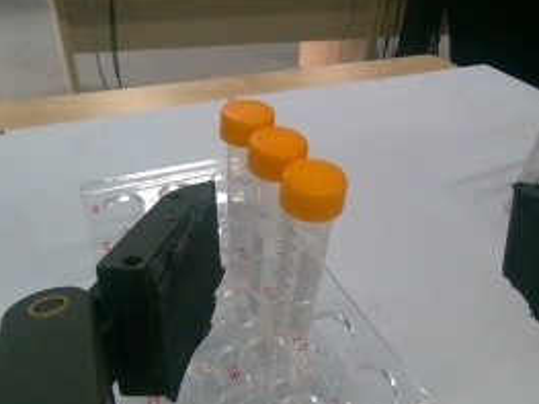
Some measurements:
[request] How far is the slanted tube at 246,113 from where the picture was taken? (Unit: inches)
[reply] Approx. 6.7 in.
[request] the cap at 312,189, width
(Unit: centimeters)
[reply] Approx. 2.0 cm.
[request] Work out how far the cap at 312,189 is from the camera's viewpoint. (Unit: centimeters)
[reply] Approx. 13.4 cm.
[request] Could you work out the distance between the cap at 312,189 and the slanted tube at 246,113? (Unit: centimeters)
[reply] Approx. 5.3 cm.
